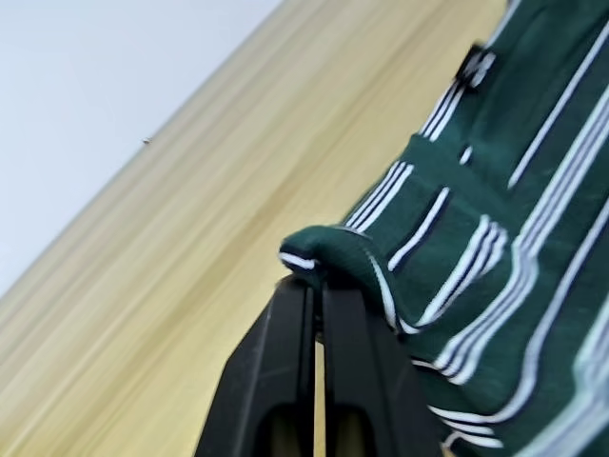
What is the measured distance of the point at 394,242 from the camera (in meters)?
0.175

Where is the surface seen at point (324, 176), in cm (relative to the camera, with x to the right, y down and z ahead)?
(1.5, -6.8, 27.5)

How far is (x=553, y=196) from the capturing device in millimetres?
151

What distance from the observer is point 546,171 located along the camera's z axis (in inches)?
6.28

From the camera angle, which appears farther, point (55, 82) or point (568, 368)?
point (55, 82)

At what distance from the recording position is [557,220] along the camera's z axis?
0.144m

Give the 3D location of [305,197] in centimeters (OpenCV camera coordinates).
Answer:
(-0.3, -4.7, 27.3)

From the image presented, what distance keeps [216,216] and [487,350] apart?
0.295m

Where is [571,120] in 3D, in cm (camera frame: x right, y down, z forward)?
(15.4, -7.4, 16.7)

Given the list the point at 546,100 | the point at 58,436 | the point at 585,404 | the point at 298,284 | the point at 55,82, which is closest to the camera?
the point at 298,284

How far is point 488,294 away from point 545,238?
4.0 centimetres

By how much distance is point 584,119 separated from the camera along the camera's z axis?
0.538ft

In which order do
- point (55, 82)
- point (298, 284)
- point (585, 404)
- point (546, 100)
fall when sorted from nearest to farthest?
point (298, 284), point (585, 404), point (546, 100), point (55, 82)

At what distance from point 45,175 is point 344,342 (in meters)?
0.696

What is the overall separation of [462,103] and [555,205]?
11.3cm

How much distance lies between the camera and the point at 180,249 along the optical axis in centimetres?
34.1

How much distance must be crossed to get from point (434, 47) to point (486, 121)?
0.526 feet

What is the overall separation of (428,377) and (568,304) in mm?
68

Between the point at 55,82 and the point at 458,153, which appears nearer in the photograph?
the point at 458,153

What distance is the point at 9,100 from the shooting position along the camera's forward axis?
18.18 inches

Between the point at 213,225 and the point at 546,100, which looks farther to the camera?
the point at 213,225

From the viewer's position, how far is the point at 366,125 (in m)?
0.287

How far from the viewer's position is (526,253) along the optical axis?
141 mm
